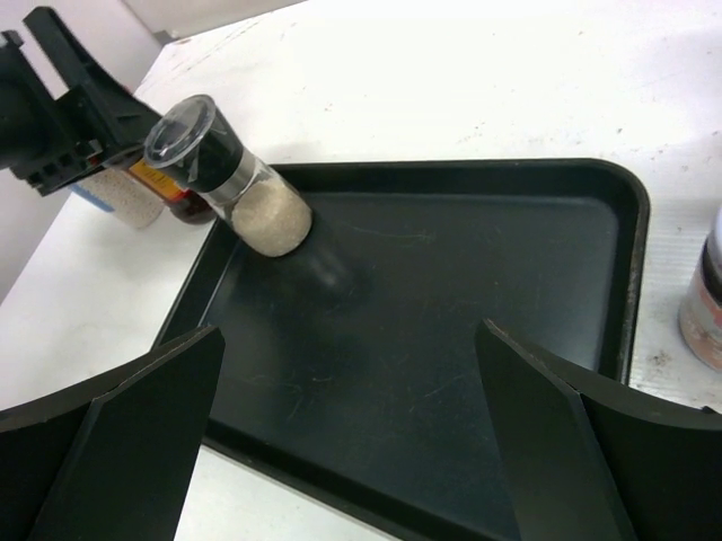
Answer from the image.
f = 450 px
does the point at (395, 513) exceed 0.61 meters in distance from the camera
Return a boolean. false
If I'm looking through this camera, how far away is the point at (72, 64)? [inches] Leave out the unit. 11.7
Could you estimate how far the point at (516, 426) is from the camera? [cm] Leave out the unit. 11.0
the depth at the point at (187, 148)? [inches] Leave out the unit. 11.1
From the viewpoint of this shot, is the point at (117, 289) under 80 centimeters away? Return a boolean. true
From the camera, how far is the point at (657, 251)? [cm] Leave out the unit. 25.6
